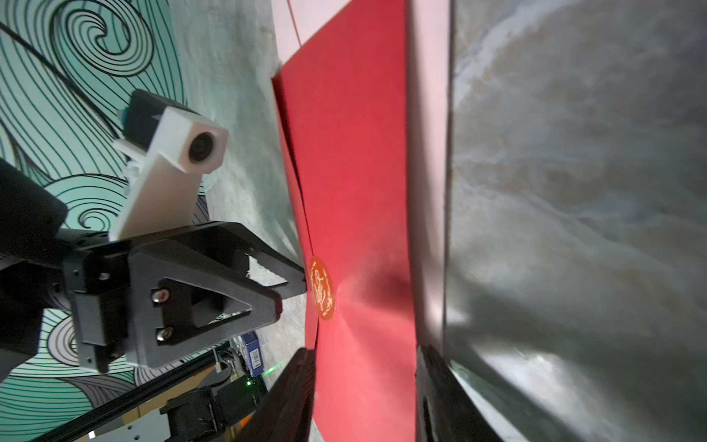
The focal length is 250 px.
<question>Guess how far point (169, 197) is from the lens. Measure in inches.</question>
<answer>Close to 7 inches.</answer>
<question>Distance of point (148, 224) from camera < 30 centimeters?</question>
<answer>yep</answer>
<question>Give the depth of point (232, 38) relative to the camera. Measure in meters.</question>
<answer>I'd estimate 0.19 meters.</answer>
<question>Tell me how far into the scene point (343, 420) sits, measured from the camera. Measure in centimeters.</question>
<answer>Somewhere near 17 centimeters.</answer>
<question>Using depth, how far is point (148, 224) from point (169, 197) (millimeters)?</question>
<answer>Close to 21 millimeters.</answer>
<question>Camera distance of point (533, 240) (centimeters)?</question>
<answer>I'd estimate 6 centimeters.</answer>
